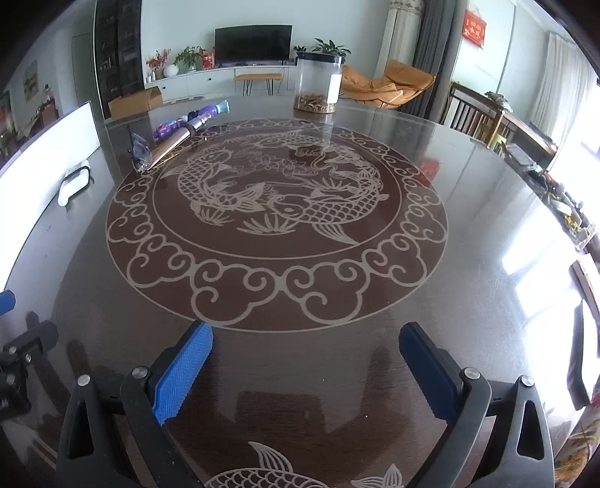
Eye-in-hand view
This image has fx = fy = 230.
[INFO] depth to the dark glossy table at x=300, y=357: 12.0 centimetres
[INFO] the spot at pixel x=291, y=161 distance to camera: 24.5 centimetres
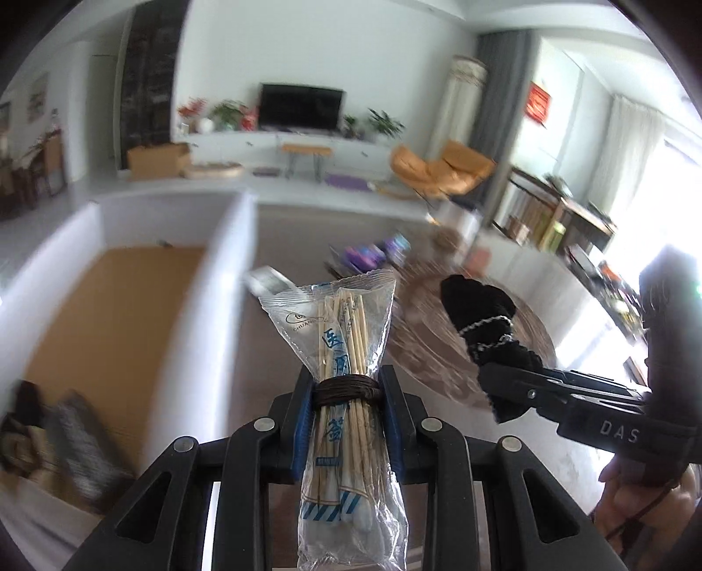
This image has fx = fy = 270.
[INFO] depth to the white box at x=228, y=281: 26.8 centimetres
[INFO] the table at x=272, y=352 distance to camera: 26.6 centimetres
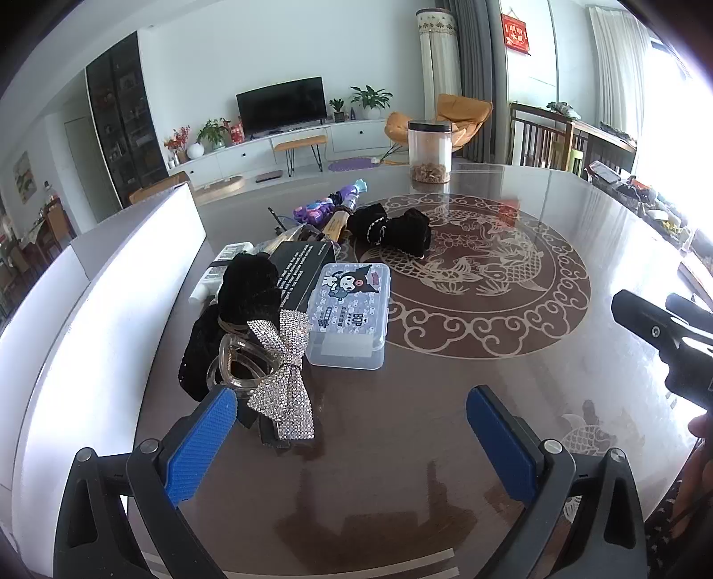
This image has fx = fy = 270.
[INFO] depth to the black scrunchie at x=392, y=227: 30.2 centimetres
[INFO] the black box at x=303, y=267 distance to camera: 25.2 centimetres
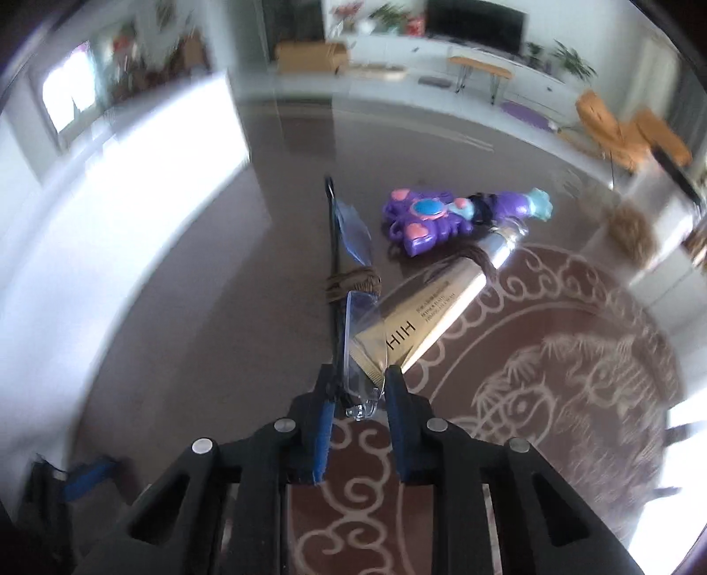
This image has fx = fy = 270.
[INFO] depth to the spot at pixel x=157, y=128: 12.2 centimetres
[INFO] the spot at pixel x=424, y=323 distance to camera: 13.0 centimetres
